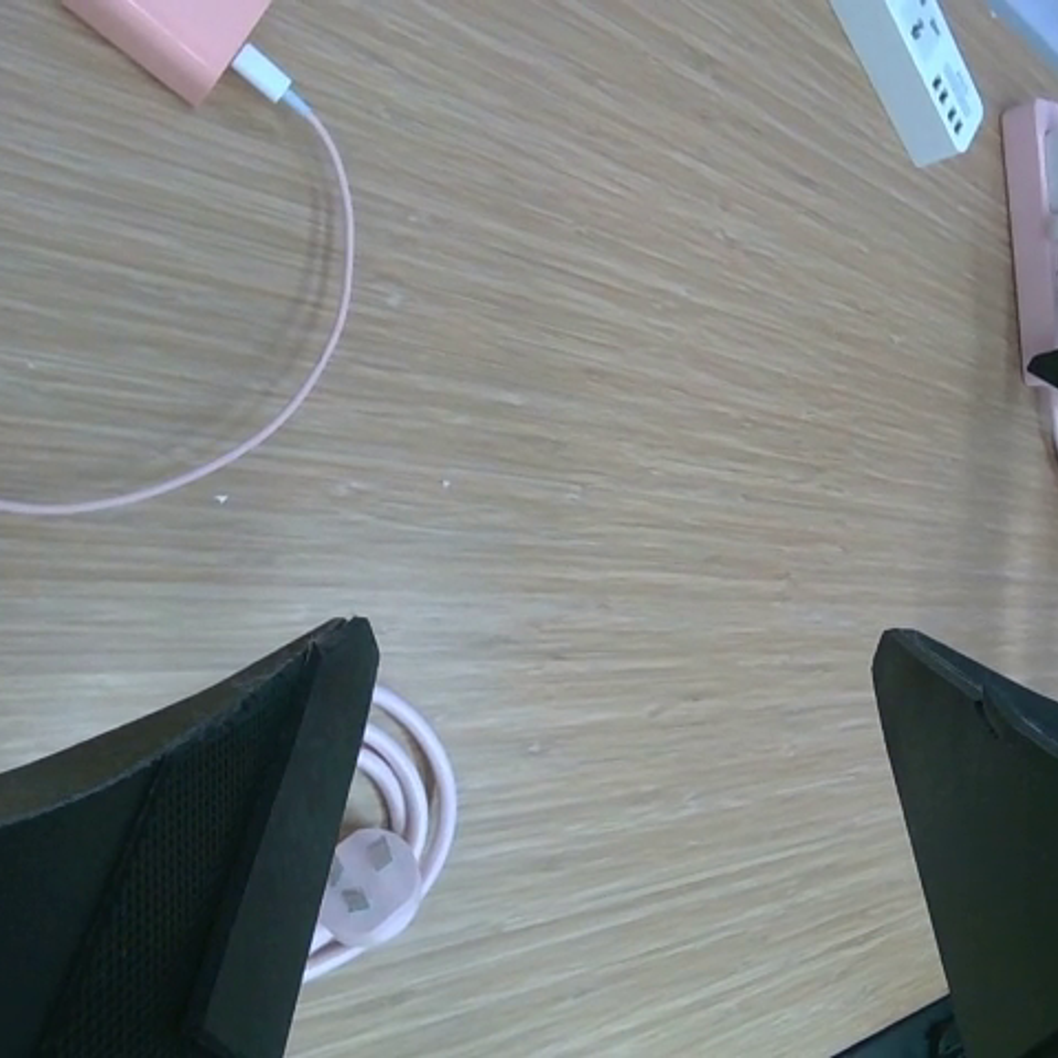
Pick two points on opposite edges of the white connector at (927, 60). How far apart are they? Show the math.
Real size ≈ 5.5 cm
Edges: (875, 87), (956, 46)
Size in pixels = √((956 − 875)² + (87 − 46)²) = 91 px
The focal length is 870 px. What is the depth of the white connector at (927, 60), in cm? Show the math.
Distance from the camera = focal length × real size ÷ size in pixels = 870 × 5.5 ÷ 91 = 52.6 cm
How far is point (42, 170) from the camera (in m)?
0.25
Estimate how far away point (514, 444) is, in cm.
35.7
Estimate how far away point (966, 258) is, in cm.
59.4
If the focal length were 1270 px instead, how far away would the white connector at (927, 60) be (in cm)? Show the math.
Distance from the camera = focal length × real size ÷ size in pixels = 1270 × 5.5 ÷ 91 = 76.8 cm
